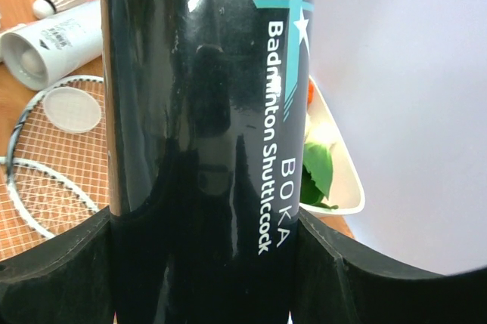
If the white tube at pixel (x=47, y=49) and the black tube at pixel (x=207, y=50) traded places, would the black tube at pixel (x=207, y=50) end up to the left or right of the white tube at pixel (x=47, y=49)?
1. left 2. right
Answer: 1
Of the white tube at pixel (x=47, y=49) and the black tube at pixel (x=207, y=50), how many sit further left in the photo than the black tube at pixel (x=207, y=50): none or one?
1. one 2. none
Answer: 1
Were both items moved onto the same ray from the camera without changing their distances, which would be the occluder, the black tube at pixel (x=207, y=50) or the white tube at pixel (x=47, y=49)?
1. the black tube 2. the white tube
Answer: 1
